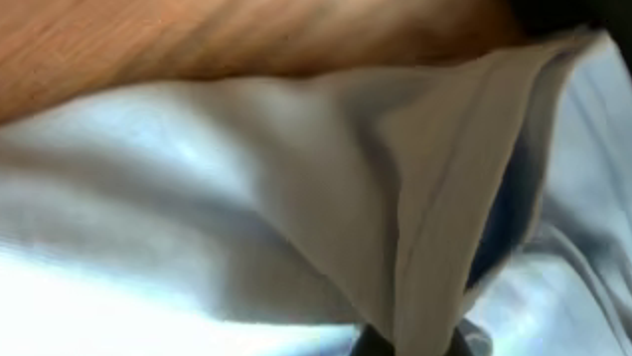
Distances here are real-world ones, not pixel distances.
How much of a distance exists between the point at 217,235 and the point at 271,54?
61 mm

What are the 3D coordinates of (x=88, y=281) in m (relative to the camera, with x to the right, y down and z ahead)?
(-0.073, 0.033, 0.227)

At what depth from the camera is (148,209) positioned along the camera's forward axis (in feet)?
0.700

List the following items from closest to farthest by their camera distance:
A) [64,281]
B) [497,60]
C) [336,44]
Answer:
[497,60] → [336,44] → [64,281]

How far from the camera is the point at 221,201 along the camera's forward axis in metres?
0.205

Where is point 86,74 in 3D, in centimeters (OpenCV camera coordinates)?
(-6.8, -3.2, 20.3)

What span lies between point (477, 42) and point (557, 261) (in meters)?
0.065

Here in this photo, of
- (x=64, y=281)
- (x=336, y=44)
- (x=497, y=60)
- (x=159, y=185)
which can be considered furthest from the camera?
(x=64, y=281)

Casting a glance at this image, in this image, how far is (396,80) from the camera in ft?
0.566

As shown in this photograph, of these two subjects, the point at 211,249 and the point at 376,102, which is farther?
the point at 211,249

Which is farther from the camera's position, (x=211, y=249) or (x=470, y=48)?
(x=211, y=249)

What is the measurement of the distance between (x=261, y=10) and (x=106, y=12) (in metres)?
0.047

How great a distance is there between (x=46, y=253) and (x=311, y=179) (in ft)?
0.317

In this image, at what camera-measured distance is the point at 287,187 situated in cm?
19.0

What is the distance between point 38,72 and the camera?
0.207 m

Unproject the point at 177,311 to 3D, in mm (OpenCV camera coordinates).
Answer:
(-44, 43, 225)

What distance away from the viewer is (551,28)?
0.528 feet

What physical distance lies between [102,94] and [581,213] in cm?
14.5

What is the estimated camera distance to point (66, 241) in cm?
22.2

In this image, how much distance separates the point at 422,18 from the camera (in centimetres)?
17.0

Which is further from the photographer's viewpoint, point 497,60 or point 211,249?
point 211,249

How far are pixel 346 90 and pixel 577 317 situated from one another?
3.64 inches

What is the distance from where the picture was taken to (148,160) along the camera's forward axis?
0.205 m
